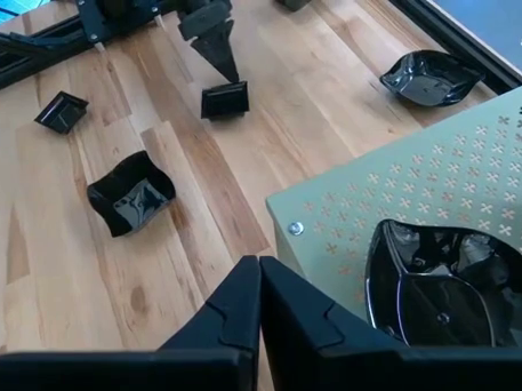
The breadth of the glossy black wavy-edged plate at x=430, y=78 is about 9 centimeters.
